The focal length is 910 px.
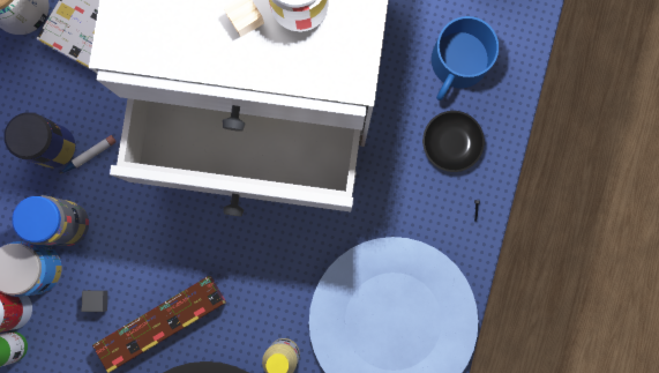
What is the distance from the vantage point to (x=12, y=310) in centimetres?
128.7

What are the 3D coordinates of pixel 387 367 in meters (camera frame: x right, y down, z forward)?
(0.086, 0.270, 1.354)

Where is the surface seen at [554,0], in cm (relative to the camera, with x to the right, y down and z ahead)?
(35.1, -29.0, 140.1)

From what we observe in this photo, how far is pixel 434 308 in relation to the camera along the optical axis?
4.462ft

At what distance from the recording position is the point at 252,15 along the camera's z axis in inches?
39.29

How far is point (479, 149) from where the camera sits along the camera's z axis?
4.482 ft

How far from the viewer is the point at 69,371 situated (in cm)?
136.2

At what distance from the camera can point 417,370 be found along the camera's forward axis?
1.351 m

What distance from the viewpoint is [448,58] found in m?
1.391

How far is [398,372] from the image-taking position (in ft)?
4.436

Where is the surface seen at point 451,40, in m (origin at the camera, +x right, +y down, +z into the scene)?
(0.189, -0.225, 1.393)

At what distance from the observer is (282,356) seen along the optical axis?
1218mm
